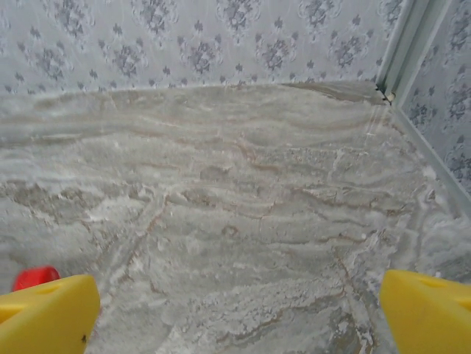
Operator: From the wrist camera, does the red bottle cap at x=36, y=277 show up left or right of the gripper?
Robot: Left.
Operator: After a 11 centimeters push forward along its pointing axis, is the end effector still shy of the red bottle cap at x=36, y=277? Answer yes or no.
Robot: No.
